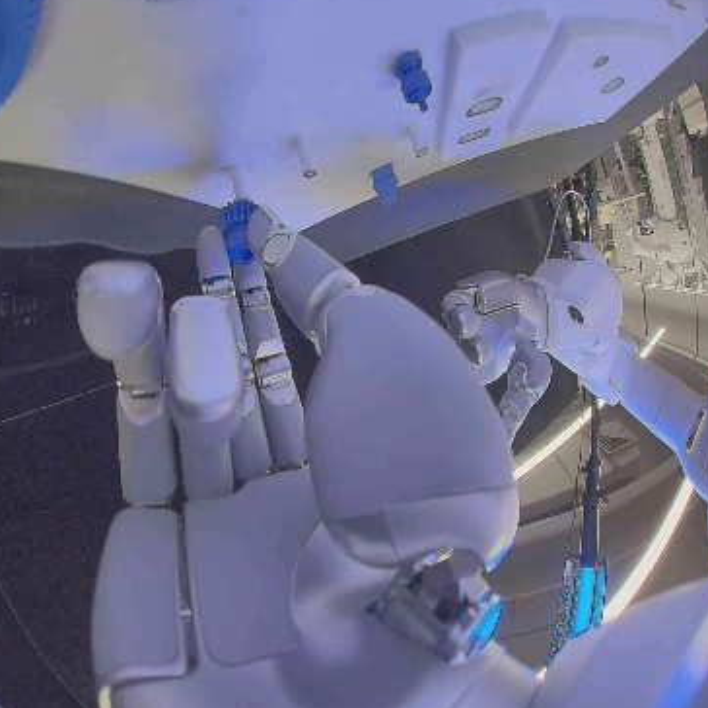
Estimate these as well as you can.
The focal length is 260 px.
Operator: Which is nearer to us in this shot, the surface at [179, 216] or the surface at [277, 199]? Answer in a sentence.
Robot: It looks like the surface at [179, 216] is nearer.
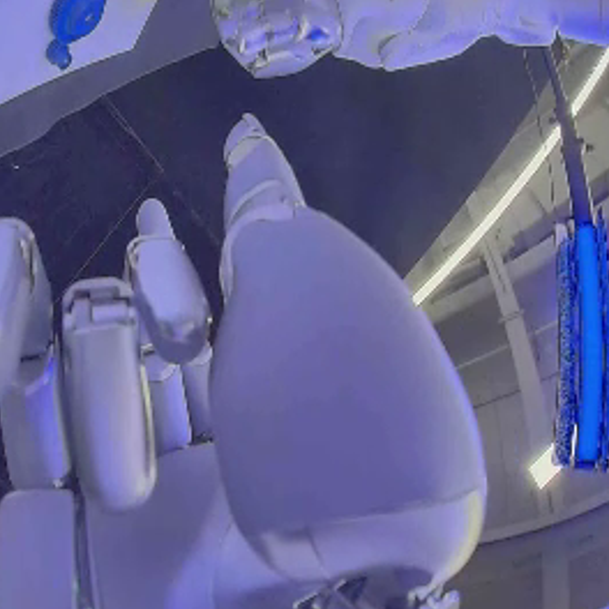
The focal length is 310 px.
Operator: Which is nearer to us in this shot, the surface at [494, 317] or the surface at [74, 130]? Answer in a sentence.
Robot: It looks like the surface at [74, 130] is nearer.
